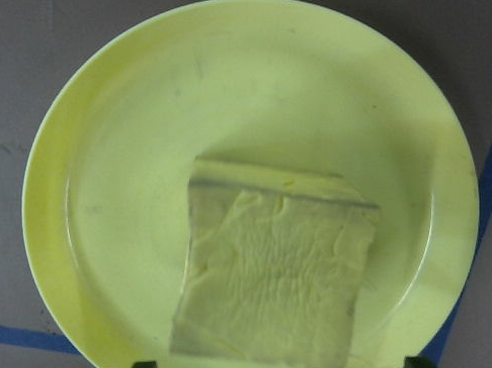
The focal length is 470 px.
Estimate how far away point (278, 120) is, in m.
0.194
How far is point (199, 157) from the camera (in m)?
0.199
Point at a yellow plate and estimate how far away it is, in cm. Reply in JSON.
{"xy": [279, 82], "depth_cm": 18.9}
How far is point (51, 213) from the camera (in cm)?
19.7
